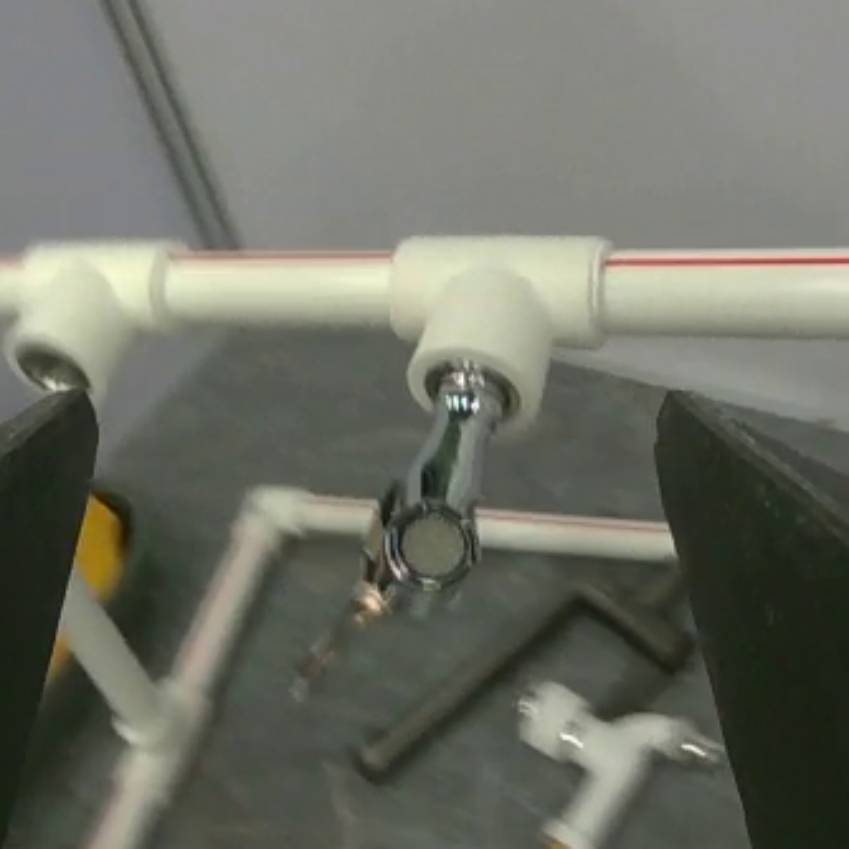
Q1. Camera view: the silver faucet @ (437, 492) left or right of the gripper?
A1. Right.

